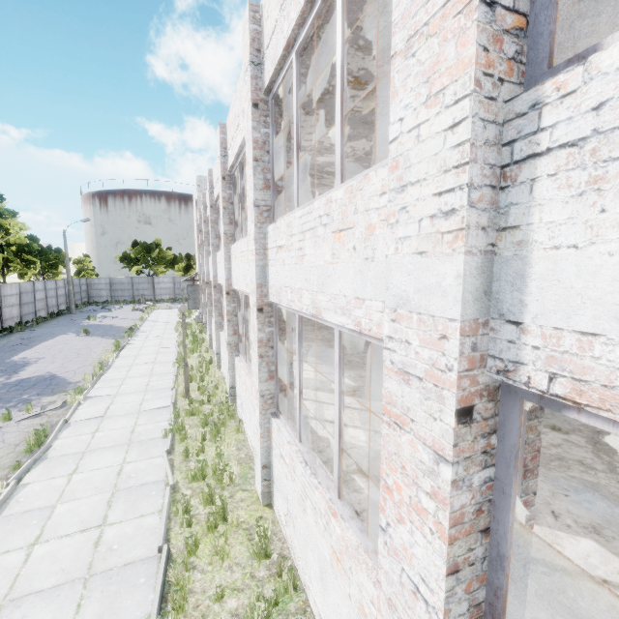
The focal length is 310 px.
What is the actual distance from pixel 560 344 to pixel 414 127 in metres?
1.29

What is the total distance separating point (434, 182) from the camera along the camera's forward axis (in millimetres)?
1571

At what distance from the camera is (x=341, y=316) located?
3.01 m

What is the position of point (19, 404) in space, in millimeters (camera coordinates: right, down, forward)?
(-10032, 3299, 10719)

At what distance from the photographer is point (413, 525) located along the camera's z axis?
187 centimetres

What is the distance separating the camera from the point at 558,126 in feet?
4.02

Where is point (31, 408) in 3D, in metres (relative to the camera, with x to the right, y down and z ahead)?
(-9.19, 3.28, 10.23)

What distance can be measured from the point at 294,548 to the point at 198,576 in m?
1.49

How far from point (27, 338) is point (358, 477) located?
1027 inches

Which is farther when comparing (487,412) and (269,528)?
(269,528)

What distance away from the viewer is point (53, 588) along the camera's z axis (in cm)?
457

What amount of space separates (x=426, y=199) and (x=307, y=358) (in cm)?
1085

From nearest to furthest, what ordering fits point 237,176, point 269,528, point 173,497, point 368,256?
point 368,256, point 269,528, point 173,497, point 237,176

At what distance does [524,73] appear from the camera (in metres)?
1.44

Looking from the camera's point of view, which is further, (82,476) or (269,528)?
(82,476)

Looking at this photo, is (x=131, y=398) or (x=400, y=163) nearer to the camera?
(x=400, y=163)

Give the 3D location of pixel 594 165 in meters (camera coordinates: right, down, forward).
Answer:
(1.04, -0.52, 1.13)

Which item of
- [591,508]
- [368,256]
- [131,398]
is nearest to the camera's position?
[368,256]

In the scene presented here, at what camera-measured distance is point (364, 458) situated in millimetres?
5680

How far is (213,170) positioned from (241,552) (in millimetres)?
13164

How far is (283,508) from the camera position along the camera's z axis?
5.38m

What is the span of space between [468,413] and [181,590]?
496cm

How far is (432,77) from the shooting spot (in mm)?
1548
